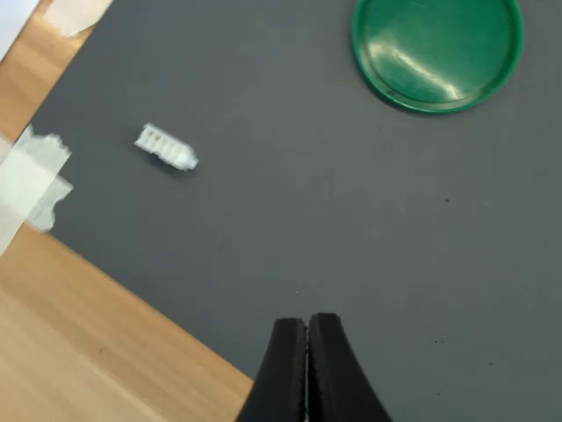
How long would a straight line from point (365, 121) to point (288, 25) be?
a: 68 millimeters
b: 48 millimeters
a: 68 millimeters
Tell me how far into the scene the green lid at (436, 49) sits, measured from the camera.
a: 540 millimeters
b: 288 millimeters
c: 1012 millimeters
b: 288 millimeters
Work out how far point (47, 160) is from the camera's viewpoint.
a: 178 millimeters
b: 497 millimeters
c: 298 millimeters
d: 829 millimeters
c: 298 millimeters
